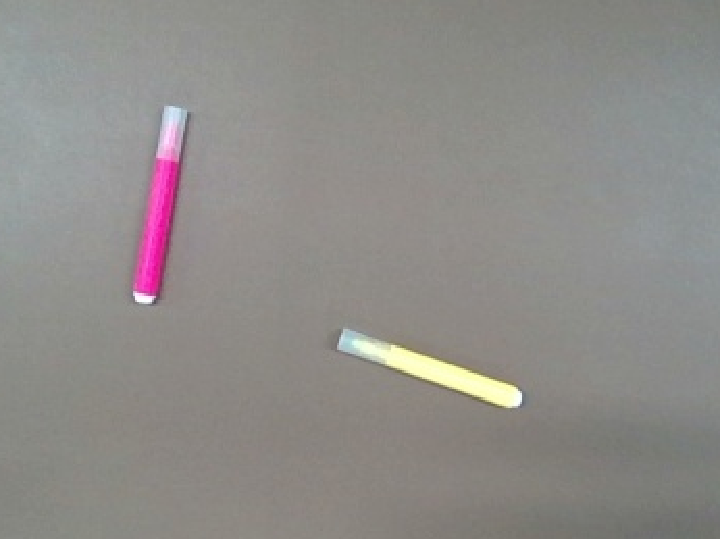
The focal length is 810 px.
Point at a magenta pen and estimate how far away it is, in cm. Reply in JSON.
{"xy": [157, 207], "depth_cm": 54.7}
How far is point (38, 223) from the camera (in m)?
0.558
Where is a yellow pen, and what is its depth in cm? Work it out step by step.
Position in the image: (431, 371)
Edges: (338, 338), (523, 402)
Size in pixels = √((523 - 338)² + (402 - 338)²) = 196 px
True size ≈ 13.6 cm
Distance = focal length · true size / size in pixels = 810 · 13.6 / 196 = 56.2 cm
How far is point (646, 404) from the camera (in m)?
0.567
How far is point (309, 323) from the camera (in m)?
0.563
